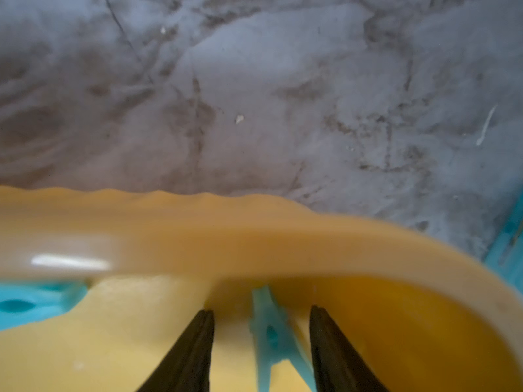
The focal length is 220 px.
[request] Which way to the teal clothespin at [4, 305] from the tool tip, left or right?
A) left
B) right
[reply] A
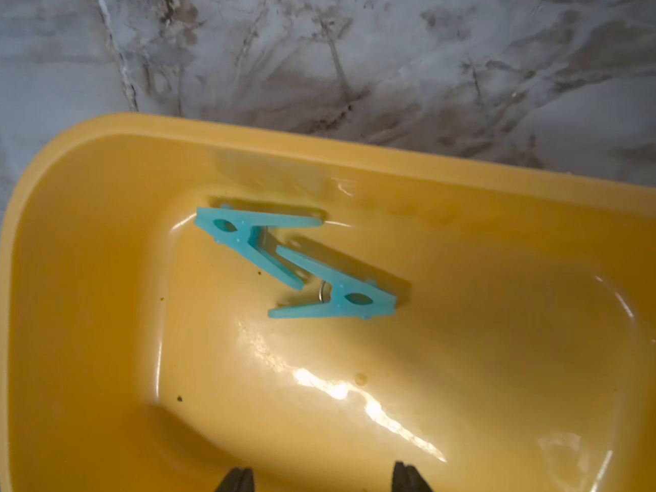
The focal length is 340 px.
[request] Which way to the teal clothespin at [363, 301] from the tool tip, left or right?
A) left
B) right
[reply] B
